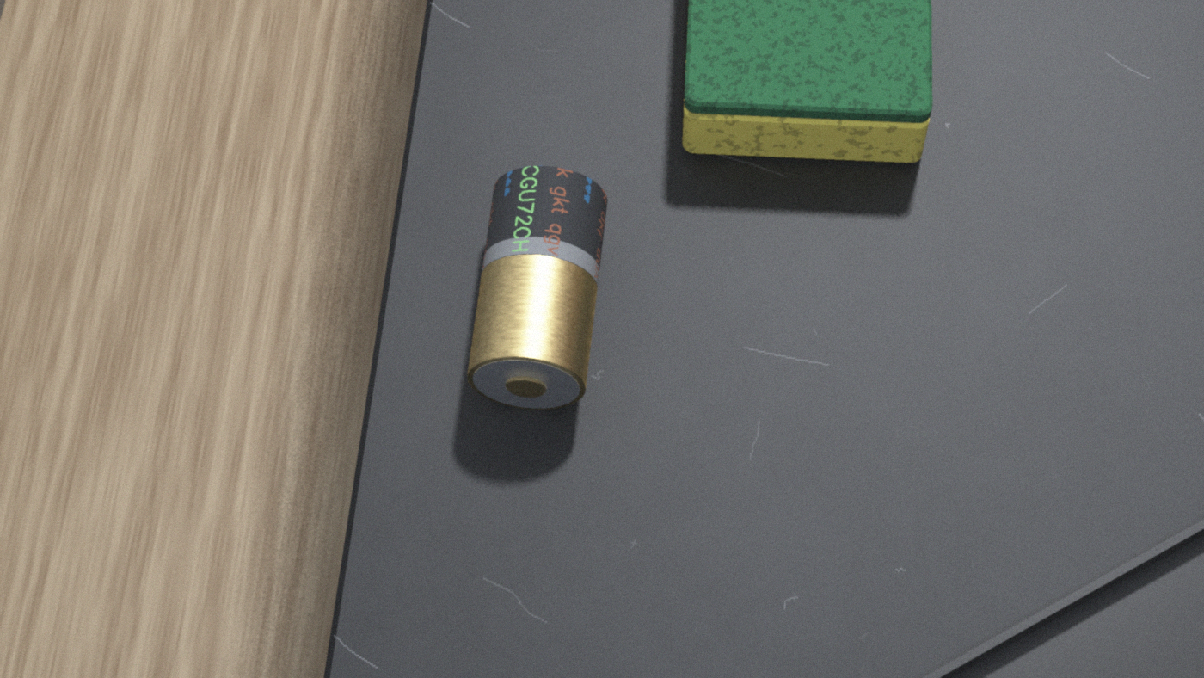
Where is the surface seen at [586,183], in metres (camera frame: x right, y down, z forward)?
(-0.004, -0.044, 0.687)

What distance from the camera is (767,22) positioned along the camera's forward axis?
0.71 m

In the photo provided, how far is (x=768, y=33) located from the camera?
710mm

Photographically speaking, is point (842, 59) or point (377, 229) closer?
point (842, 59)

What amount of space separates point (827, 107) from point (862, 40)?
26 mm

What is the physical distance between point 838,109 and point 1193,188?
111 mm

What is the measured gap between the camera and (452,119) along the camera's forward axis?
2.399ft

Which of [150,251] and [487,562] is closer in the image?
[487,562]

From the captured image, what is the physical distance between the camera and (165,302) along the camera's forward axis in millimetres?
1406

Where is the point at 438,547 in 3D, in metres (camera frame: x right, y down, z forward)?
(-0.045, 0.057, 0.668)

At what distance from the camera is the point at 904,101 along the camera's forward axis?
2.294 ft

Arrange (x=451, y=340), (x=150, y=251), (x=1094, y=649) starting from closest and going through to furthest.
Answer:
(x=1094, y=649) → (x=451, y=340) → (x=150, y=251)

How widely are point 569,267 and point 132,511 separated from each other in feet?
2.39

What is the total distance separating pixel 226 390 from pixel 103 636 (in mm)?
158

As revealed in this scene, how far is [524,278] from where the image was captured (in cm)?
66.9

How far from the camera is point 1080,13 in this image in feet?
2.45

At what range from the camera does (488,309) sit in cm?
67.0
